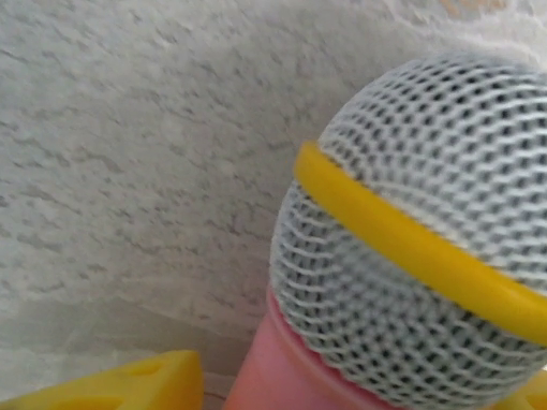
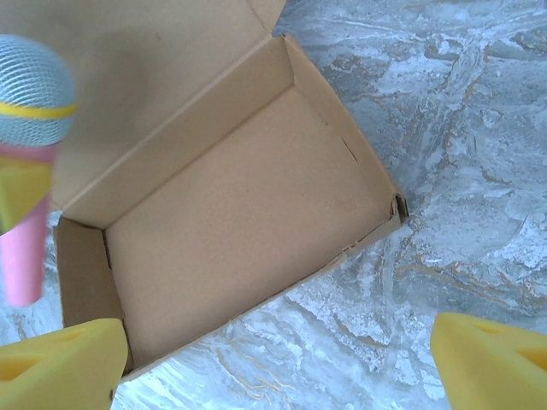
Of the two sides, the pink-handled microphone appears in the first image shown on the right.
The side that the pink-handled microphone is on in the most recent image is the left.
